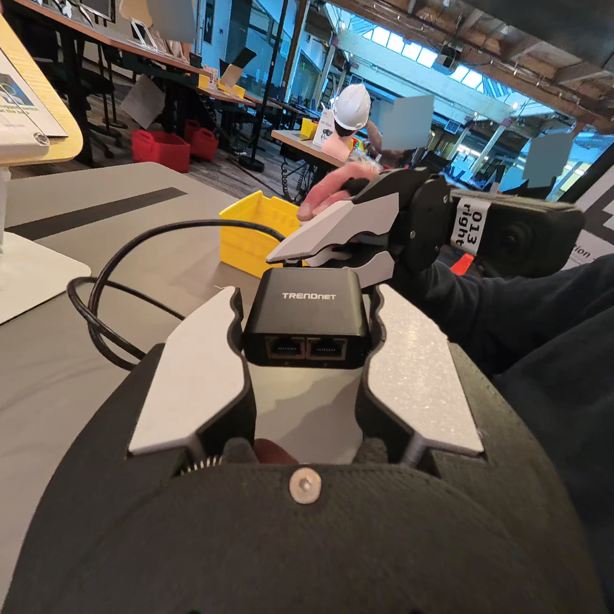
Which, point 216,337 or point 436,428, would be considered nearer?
point 436,428

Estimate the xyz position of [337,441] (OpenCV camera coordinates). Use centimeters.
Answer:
(3.9, 17.2, 32.9)

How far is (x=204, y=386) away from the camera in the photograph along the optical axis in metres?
0.073

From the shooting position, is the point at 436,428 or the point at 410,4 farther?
the point at 410,4

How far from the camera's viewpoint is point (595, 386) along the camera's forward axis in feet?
0.773

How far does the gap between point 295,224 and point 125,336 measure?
44.5cm

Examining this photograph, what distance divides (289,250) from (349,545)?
0.137 meters

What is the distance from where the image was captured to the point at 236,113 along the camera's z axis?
3691 mm

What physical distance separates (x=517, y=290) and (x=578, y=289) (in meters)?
0.059

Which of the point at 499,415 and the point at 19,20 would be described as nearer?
the point at 499,415

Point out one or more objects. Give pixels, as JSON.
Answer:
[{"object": "yellow plastic bin", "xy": [255, 235]}]

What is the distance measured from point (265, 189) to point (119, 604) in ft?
11.642

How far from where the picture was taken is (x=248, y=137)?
4658 millimetres

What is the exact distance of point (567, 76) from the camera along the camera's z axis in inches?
183.70

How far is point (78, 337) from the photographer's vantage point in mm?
315

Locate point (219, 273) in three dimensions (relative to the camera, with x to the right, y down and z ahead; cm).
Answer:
(-17.0, -6.6, 50.3)

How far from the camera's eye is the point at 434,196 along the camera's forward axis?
0.195 m

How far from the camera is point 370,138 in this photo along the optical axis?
2359 mm
